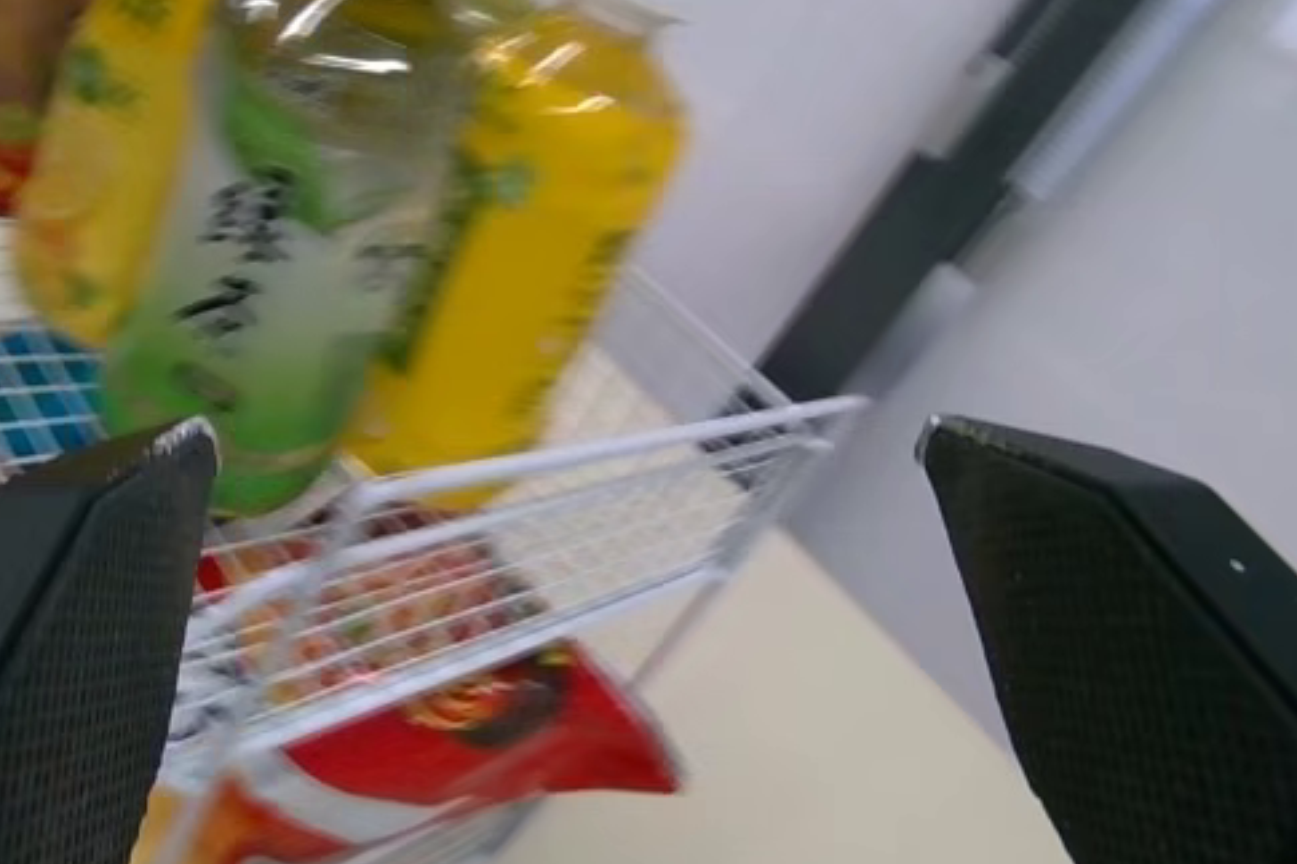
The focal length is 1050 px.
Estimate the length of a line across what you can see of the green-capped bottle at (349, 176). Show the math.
Real size ≈ 5.4 cm
Edge pixels: (195, 128), (439, 205)
Size in the image = √((439 - 195)² + (205 - 128)²) = 256 px
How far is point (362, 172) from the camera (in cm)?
20.7
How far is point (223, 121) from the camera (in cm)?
21.2
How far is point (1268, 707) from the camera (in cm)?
6.1
